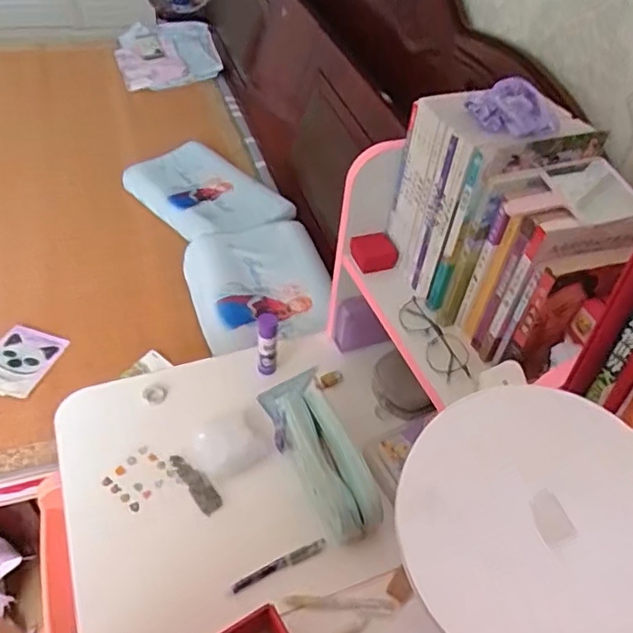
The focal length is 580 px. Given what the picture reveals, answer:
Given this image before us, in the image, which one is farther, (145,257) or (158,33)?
(158,33)

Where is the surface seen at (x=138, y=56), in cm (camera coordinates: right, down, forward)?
(-66.4, -96.7, 217.6)

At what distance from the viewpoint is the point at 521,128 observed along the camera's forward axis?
0.65m

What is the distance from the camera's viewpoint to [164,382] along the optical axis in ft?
2.92

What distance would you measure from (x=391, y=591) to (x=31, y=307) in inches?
45.83

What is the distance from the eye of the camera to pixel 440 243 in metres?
0.74

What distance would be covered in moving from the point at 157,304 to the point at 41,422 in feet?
1.85

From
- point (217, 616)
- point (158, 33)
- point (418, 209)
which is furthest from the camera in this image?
point (158, 33)

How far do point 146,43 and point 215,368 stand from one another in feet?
5.61

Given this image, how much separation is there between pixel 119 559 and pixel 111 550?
1.6 cm

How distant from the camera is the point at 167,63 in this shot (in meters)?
1.98

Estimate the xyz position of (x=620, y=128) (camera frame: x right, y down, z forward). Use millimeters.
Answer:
(399, -246, 768)

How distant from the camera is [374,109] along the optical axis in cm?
128.1

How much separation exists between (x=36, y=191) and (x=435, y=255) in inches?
46.82

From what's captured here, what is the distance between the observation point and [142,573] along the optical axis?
0.71m

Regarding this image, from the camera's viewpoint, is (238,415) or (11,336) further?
(11,336)

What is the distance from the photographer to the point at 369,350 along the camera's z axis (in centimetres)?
98.4

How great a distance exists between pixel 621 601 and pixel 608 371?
224 millimetres

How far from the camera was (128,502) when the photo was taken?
764 millimetres

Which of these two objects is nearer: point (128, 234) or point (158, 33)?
point (128, 234)

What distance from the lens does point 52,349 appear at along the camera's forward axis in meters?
1.16

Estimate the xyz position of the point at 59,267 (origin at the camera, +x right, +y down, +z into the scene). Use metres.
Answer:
(-0.654, -0.125, 1.489)

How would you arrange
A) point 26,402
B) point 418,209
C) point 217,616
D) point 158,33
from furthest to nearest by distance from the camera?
point 158,33, point 26,402, point 418,209, point 217,616
